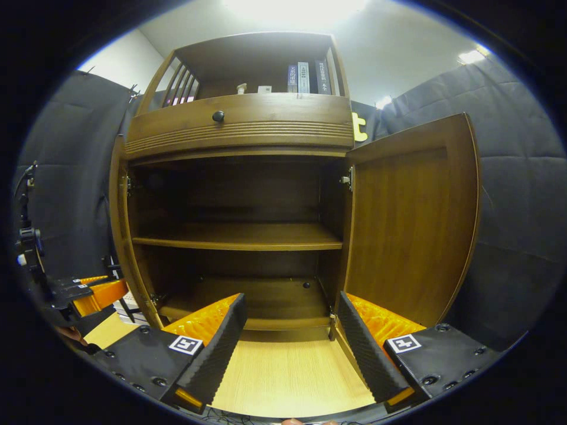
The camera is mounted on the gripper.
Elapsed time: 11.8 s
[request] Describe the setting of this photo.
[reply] It shows a brown wooden cabinet on a light wood surface, with dark fabric curtains hanging on both sides.
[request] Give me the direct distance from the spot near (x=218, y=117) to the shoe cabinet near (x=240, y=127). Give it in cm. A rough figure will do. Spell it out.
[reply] six centimetres
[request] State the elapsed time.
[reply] The elapsed time is 11.8 s.
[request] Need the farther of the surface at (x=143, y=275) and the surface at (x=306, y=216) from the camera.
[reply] the surface at (x=306, y=216)
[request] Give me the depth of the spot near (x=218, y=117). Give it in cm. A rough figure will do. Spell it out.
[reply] thirty-four centimetres
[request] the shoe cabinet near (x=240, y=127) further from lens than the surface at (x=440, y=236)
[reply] yes
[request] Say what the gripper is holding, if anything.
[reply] The gripper isn't holding anything; its jaws are open and empty.
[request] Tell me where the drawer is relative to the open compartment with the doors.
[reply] The drawer is directly above the open compartment.
